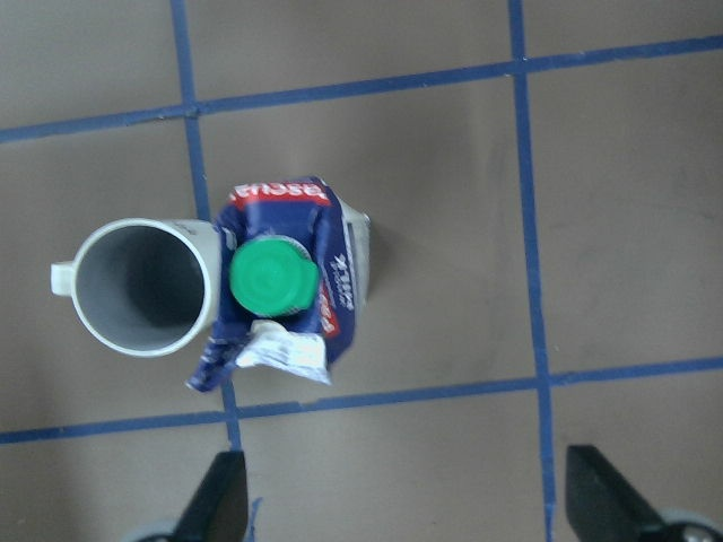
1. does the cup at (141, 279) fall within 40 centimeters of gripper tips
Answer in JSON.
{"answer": true}
